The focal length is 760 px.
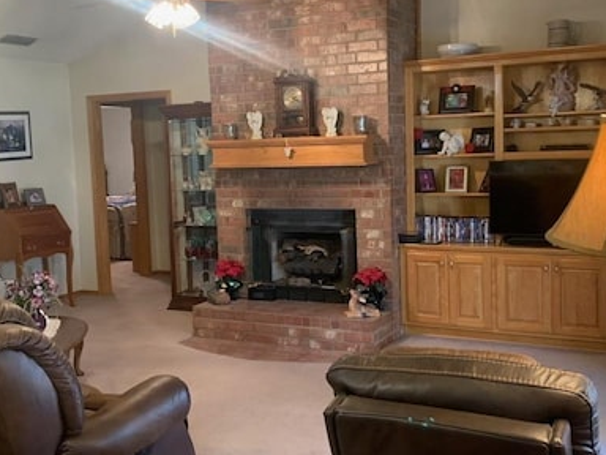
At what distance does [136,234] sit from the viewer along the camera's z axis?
864 cm

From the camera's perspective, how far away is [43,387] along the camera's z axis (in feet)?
8.05

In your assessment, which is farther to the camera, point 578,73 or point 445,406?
point 578,73

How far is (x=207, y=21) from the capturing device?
6.15m

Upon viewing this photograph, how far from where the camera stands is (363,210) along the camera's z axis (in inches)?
224

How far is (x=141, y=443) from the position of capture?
275 centimetres

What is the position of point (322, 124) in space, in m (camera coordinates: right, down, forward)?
(0.15, -0.77, 5.72)

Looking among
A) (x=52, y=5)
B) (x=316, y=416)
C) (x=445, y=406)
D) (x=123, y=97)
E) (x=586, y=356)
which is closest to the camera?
(x=445, y=406)

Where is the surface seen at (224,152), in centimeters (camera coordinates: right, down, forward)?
(-61, -58, 592)

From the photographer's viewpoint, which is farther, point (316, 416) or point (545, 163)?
point (545, 163)

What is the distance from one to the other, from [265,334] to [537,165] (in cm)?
228

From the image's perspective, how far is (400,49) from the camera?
5.67m

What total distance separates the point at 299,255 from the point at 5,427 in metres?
3.79

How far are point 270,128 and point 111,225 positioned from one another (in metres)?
4.68

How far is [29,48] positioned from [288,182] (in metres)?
2.93

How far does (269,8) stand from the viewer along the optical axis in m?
5.85

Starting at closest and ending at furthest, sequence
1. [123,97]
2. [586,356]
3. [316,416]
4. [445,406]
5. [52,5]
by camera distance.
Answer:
[445,406]
[316,416]
[586,356]
[52,5]
[123,97]

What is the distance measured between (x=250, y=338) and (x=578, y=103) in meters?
2.91

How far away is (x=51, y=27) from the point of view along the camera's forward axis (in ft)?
22.0

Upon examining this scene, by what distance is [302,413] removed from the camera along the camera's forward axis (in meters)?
4.29

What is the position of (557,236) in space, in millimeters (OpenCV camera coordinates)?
(560, 19, 1696)

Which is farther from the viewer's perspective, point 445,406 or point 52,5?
point 52,5

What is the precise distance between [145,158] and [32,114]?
4.57ft
